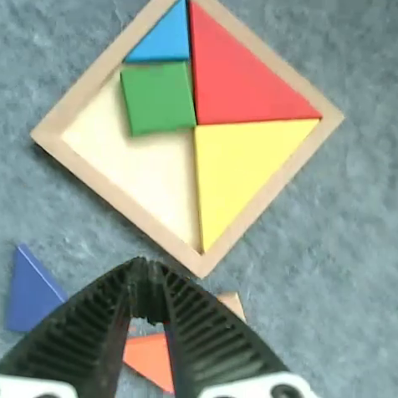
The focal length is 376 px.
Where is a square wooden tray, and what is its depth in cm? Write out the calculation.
Location: (122, 168)
Edges: (104, 51), (272, 199)
Span in pixels = √((272 − 104)² + (199 − 51)²) = 224 px
True span ≈ 11.8 cm
Distance = focal length × true span ÷ span in pixels = 376 × 11.8 ÷ 224 = 19.8 cm
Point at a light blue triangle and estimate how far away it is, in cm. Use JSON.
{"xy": [163, 43], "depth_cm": 19.7}
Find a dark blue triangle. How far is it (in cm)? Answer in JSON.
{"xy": [30, 290], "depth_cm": 19.5}
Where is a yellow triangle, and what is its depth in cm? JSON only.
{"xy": [243, 164], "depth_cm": 20.1}
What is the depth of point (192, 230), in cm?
20.5
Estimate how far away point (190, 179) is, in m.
0.206
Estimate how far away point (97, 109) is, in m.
0.203
